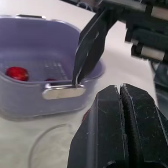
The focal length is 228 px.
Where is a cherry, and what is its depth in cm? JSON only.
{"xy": [17, 73], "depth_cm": 30.8}
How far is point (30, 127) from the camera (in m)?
0.283
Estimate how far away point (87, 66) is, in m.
0.151
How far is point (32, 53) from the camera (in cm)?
38.0
